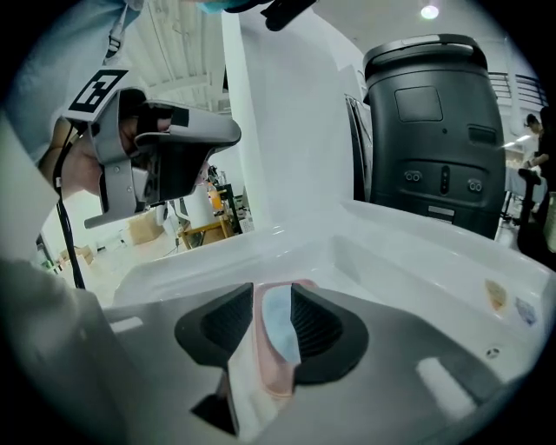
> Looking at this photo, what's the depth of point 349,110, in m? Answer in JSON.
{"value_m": 0.569}
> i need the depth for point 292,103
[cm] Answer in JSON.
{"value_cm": 19.2}
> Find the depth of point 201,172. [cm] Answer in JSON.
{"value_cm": 14.3}
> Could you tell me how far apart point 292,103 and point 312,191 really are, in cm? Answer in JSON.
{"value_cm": 17.4}
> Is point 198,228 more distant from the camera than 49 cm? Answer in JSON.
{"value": true}
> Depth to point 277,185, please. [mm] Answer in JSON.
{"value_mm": 234}
